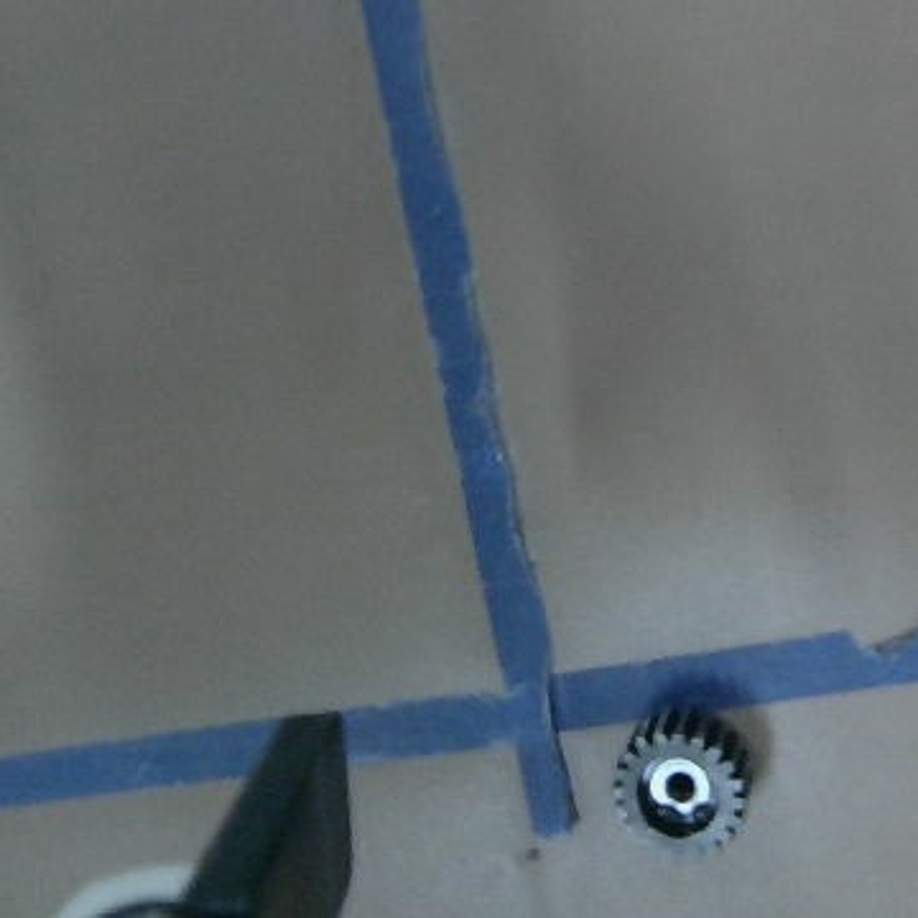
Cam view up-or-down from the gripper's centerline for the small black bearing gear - down
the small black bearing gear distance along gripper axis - 5.6 centimeters
